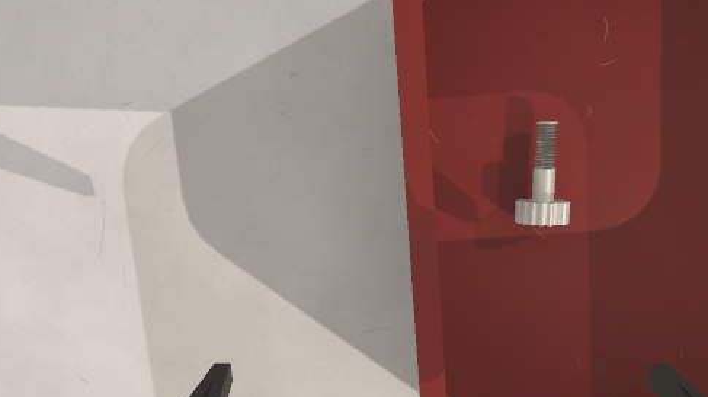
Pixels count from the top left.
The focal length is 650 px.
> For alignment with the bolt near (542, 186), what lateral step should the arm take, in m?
0.031 metres right
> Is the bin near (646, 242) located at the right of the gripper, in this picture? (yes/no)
yes
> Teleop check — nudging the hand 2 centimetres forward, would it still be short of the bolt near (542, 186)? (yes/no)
yes
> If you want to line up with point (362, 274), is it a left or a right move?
left
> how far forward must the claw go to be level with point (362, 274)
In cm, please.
5.3 centimetres
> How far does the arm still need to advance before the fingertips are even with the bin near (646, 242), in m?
0.048 metres
